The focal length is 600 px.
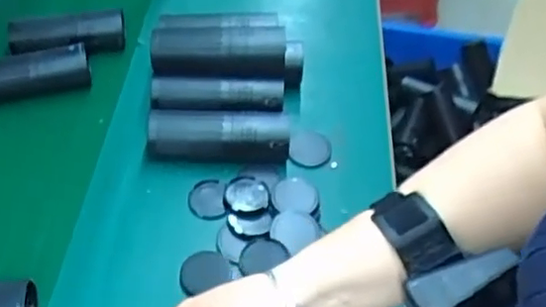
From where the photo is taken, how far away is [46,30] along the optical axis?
0.785 meters

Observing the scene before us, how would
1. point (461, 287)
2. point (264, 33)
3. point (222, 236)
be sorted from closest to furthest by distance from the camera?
1. point (461, 287)
2. point (222, 236)
3. point (264, 33)

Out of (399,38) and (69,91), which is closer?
(69,91)

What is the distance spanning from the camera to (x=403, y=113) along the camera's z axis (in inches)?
52.89

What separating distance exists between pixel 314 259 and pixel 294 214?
9.79 inches

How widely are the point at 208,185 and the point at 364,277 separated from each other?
317 millimetres

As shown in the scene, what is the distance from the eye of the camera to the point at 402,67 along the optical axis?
5.002ft

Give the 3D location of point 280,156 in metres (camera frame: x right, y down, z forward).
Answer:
(0.008, 0.004, 0.695)

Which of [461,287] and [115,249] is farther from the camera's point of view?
[115,249]

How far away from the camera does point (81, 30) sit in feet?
2.626

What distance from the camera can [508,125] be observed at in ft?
1.402

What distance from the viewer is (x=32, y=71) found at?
2.456ft

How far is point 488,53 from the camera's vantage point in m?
1.486

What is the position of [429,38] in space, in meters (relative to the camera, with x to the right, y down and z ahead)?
(0.393, -0.296, 1.572)

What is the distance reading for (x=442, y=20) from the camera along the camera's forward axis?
7.116 ft

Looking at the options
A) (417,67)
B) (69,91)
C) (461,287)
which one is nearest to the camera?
(461,287)

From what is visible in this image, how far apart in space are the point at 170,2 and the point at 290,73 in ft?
1.142

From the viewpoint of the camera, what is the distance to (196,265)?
0.616 metres

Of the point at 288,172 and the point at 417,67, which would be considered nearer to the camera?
the point at 288,172

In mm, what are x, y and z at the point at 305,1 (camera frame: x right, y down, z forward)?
(51, -241, 945)

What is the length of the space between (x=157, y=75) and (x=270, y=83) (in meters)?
0.138

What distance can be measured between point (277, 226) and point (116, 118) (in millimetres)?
287

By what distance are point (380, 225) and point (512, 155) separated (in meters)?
0.094
